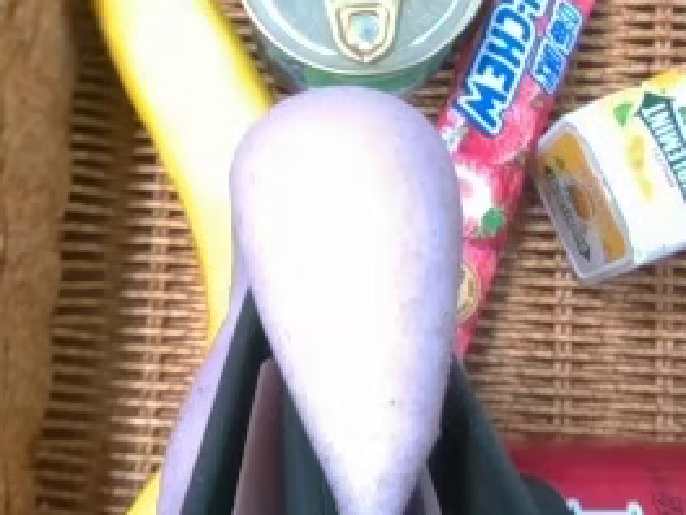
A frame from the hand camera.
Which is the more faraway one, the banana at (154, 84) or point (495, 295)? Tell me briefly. Point (495, 295) is the more distant one.
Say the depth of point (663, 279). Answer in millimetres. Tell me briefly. About 252 mm from the camera.
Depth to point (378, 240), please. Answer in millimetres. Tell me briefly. Roughly 80 mm.
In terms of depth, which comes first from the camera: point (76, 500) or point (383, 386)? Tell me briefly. Looks like point (383, 386).
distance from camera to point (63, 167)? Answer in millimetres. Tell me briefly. It's roughly 228 mm from the lens.
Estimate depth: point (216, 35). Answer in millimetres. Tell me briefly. Its depth is about 205 mm.
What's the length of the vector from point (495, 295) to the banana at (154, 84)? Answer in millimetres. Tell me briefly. My estimate is 112 mm.
